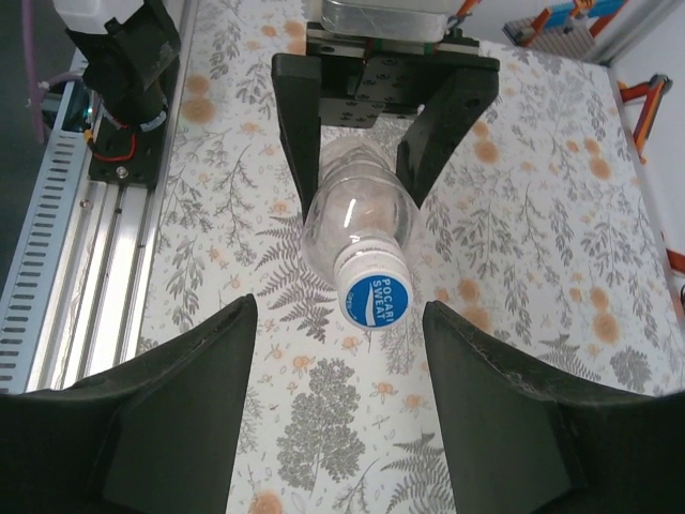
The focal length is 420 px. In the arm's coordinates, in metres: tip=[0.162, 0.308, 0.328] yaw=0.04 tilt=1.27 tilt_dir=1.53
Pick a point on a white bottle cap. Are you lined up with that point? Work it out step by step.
White bottle cap: at (371, 273)
Spot straight below the gripper: (265, 387)
Offset right in the image ≈ 0.014 m
Offset up in the image ≈ 0.015 m
Image right, in the arm's axes = (cos(yaw), sin(yaw)) = (cos(0.04), sin(0.04)) = (0.999, 0.040)
Image up, in the arm's axes = (-sin(yaw), cos(yaw)) = (-0.040, 0.999)
Move = offset right · image right + offset up · image up = 0.014 · (0.999, 0.040) + 0.015 · (-0.040, 0.999) = (0.013, 0.016) m
New position = tip + move = (0.162, 0.308) + (0.013, 0.016) = (0.175, 0.324) m
Length of the move = √(0.013² + 0.016²) = 0.021 m
Lined up (within 0.02 m)? 0.021 ≥ 0.02, so no
